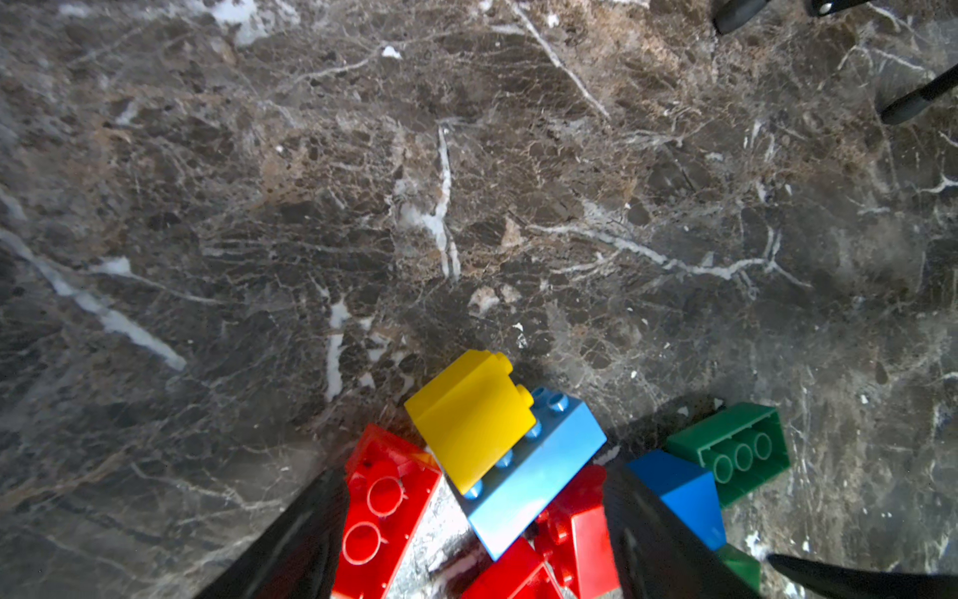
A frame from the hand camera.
For the next grasp on the small square green plastic brick at pixel (733,444), shift left or shift right? Reply in plain English.
Answer: Right, judging by the image.
How far to go forward till I'm level with the yellow brick at pixel (470,413) (centimetres)? Roughly is fine. Reply in plain English.
Answer: Roughly 3 cm.
How much up-down offset separates the blue brick at pixel (524,483) from the TCP's approach line in the tool frame (centimetres)? Roughly is fine. Reply in plain English.
Answer: Estimate: 3 cm down.
